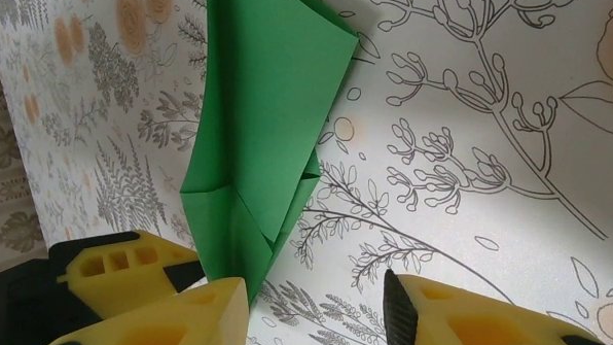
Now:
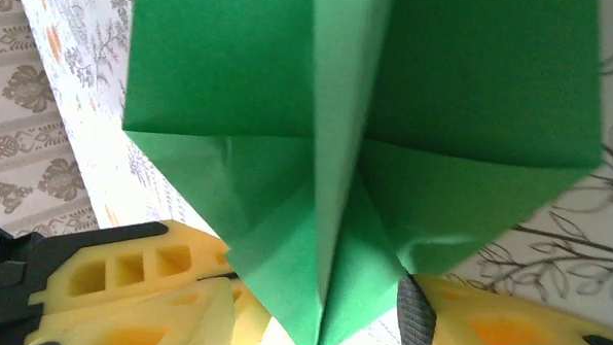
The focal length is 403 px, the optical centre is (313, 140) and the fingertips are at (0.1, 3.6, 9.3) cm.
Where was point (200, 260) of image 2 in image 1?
[162, 255]
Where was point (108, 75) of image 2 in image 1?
[86, 137]
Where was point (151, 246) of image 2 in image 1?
[130, 247]
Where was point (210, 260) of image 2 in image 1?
[169, 256]
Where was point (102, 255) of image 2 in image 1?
[98, 253]
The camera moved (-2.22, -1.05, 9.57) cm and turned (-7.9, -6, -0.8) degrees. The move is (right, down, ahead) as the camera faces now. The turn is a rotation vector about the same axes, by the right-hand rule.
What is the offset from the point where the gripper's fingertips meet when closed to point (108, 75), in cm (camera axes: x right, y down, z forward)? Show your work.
Match in image 1: (86, 137)
Lens distortion: small
With the camera's turn undone = (86, 137) rotated by (7.9, 6, 0.8) degrees = (137, 80)
Shift in x = 137 - 108 = 29 px
Pixels from centre = 137 - 313 = -176 px
Depth = (focal length * move right - pixels from centre * move ahead) / shift = (403 * (-2.22) - (-176) * 9.57) / 29 = (-894.66 - (-1684.32)) / 29 = 789.66 / 29 = 27.2 cm
Right of the camera = (x - centre x) * depth / focal length = (108 - 313) * 27.2 / 403 = -13.8 cm
Down from the camera = (y - centre y) * depth / focal length = (75 - 140) * 27.2 / 403 = -4.4 cm
From the fingertips = (right, down, depth) - fingertips = (-13.8, -4.4, 27.2) - (0.1, 3.6, 9.3) = (-13.9, -8.0, 17.9) cm
Between the fingers? no
